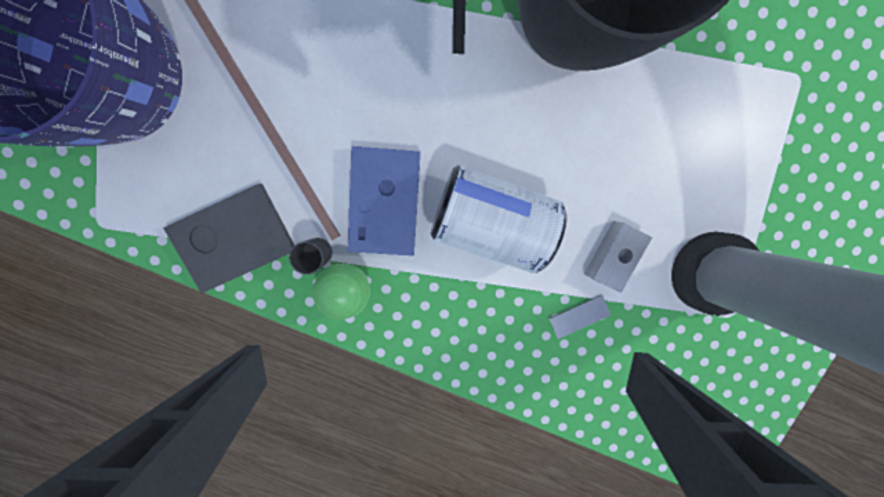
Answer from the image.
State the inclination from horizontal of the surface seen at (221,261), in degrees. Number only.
0
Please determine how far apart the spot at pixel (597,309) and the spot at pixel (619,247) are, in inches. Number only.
3
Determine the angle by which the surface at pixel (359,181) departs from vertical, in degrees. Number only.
90
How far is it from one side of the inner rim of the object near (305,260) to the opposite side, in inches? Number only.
1
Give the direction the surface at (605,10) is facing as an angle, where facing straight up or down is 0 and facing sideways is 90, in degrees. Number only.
0
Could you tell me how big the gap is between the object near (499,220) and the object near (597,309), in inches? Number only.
3
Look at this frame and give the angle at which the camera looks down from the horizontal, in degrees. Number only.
81
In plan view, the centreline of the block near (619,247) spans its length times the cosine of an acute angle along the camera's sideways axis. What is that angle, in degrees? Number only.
64
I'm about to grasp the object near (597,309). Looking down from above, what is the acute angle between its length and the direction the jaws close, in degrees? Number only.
26
